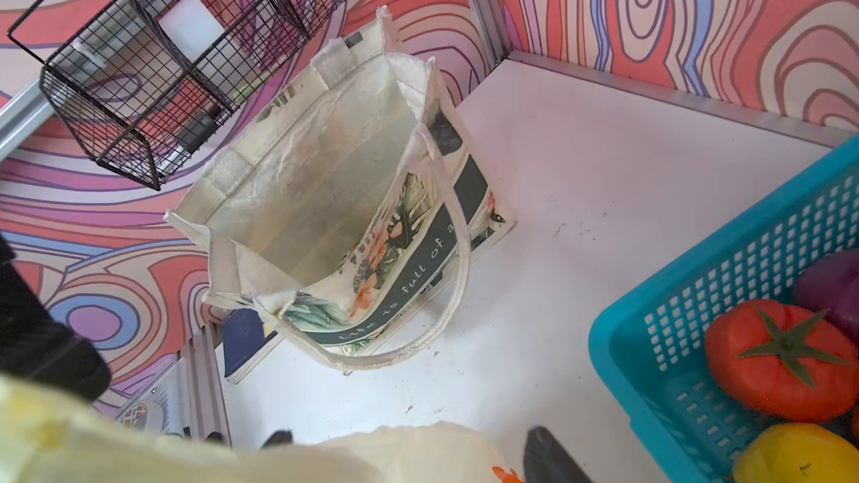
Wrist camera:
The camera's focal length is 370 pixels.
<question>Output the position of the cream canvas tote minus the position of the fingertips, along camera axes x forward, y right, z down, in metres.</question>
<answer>(0.357, -0.116, -0.087)</answer>
